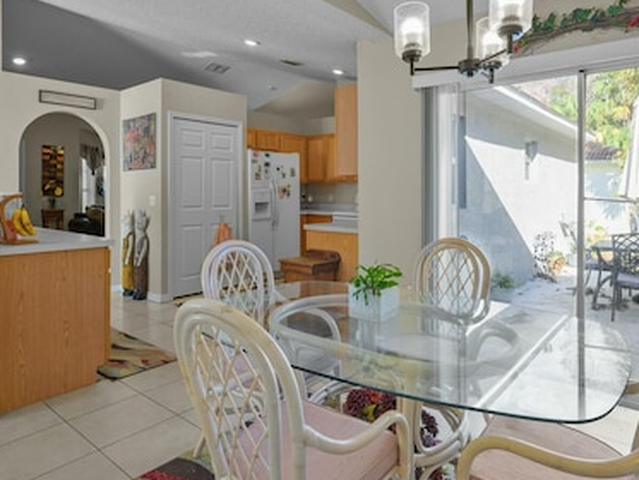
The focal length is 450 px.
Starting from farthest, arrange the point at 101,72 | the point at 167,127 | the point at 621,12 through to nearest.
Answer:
the point at 101,72 > the point at 167,127 > the point at 621,12

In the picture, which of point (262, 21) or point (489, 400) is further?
point (262, 21)

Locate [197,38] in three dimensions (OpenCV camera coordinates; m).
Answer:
(-1.20, -2.01, 4.31)

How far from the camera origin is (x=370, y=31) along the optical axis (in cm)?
339

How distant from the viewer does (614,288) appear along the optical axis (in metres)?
2.80

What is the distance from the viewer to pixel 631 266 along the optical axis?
9.00 ft

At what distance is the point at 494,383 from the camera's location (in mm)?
1470

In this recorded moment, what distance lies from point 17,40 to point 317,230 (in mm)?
4471

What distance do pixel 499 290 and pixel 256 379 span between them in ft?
8.43

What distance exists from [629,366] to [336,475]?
3.56ft

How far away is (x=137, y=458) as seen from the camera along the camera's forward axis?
7.59 feet

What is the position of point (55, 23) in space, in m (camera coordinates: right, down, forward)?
(-3.29, -2.73, 5.49)

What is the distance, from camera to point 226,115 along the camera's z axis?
5662 mm

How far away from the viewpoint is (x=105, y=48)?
6.08m

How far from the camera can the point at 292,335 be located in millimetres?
1968

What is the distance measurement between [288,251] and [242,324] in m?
5.50

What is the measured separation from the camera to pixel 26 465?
228 centimetres

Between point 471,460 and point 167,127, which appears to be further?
point 167,127

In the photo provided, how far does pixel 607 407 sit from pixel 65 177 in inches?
384

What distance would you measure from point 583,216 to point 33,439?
337cm

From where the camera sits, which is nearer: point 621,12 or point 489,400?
point 489,400

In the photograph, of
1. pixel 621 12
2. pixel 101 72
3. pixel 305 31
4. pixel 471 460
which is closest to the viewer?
pixel 471 460

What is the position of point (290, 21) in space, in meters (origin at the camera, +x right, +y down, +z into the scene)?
(-0.22, -1.71, 3.34)
